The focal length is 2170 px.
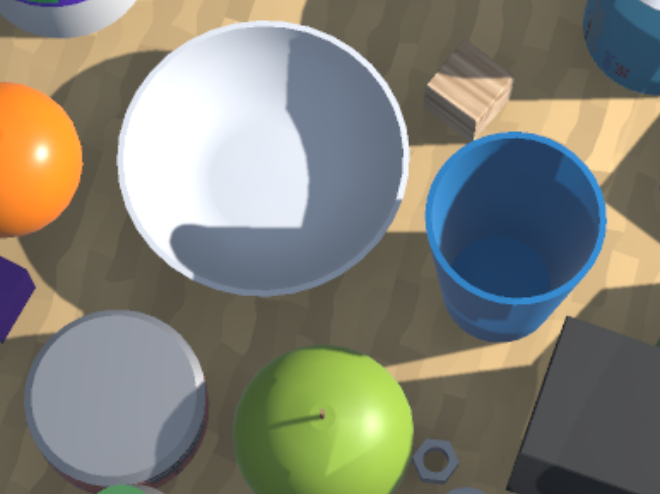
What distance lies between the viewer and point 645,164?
1.083 meters

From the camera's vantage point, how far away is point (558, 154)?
3.182ft

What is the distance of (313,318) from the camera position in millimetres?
1061

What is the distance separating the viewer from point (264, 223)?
3.514 ft

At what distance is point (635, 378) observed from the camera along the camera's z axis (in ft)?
3.152

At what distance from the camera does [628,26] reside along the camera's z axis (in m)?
1.026

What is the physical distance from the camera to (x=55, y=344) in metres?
1.022

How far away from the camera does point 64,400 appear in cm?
101.4

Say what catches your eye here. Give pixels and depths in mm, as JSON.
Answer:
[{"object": "can", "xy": [117, 400], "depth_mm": 1014}]
